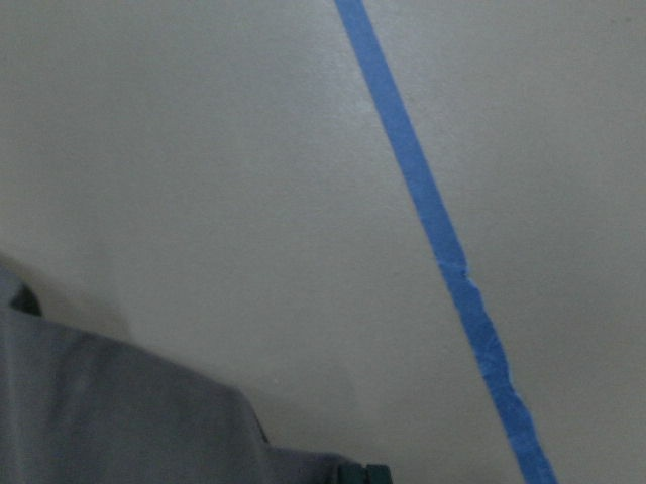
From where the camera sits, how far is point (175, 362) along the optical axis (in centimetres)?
17.7

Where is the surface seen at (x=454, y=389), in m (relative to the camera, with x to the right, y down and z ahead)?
(0.046, 0.052, 0.164)

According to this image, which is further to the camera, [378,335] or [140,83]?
[140,83]

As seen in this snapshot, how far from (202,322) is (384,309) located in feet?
0.23

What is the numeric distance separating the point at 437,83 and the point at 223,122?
0.09 meters

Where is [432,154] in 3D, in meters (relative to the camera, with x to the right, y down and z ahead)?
(0.041, -0.033, 0.177)

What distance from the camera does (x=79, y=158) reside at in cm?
19.5

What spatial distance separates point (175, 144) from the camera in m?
0.19

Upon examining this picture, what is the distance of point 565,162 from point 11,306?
0.22 m

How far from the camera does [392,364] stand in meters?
0.17

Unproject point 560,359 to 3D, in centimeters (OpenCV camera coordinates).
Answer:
(8.2, 4.1, 16.1)

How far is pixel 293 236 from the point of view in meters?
0.18

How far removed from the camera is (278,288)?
177 millimetres

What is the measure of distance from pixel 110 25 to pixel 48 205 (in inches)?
3.24

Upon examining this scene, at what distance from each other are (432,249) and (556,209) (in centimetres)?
4.7

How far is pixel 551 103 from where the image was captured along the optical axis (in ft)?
0.57

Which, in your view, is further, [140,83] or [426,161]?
[140,83]

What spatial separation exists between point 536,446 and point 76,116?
0.22m

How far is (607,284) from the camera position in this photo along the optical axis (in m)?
0.16

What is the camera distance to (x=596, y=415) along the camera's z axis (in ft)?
0.52
